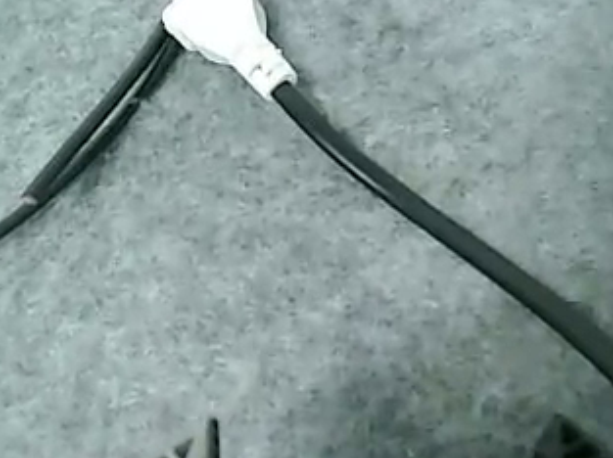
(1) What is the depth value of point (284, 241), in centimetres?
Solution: 17.6 centimetres.
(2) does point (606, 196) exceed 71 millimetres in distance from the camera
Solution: Yes.
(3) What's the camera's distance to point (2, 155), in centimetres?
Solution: 20.6 centimetres.
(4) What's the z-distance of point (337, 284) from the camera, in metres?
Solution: 0.169 metres.
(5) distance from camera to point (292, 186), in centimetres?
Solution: 18.1 centimetres.
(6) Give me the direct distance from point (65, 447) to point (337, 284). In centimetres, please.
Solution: 6.2 centimetres.
